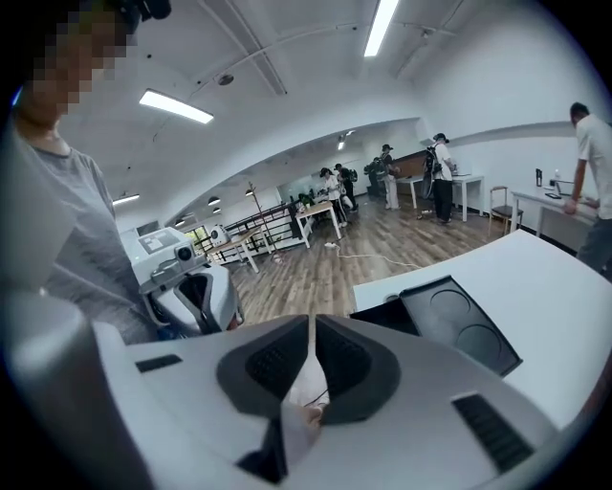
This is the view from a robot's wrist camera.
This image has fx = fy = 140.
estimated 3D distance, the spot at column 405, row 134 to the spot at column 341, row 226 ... 3.11 m
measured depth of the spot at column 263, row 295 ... 1.97 m
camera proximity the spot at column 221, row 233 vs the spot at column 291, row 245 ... the spot at column 221, row 233
